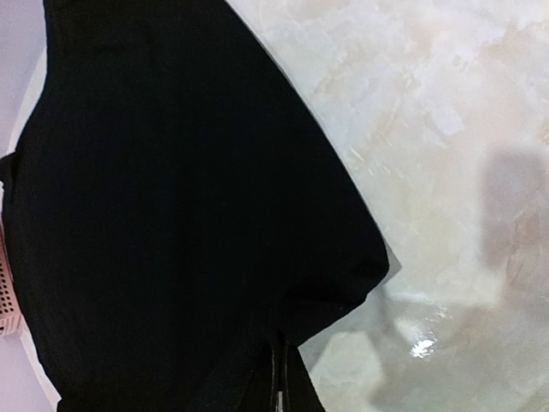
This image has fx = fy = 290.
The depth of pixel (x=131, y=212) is 9in.
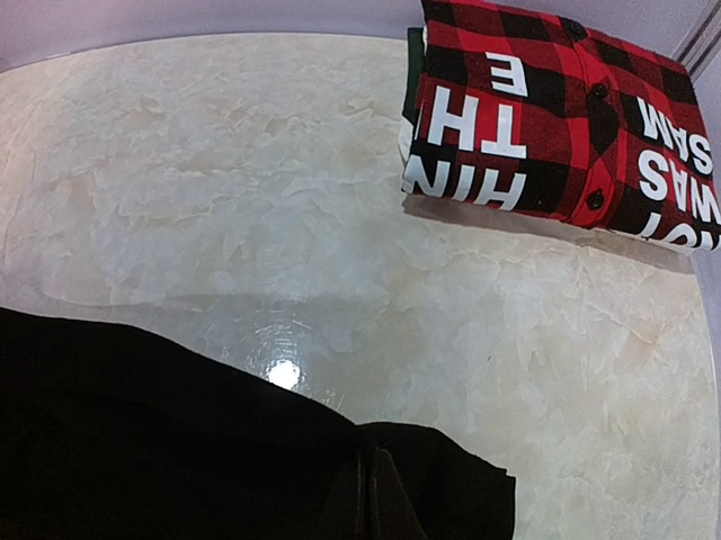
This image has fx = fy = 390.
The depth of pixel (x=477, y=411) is 8in.
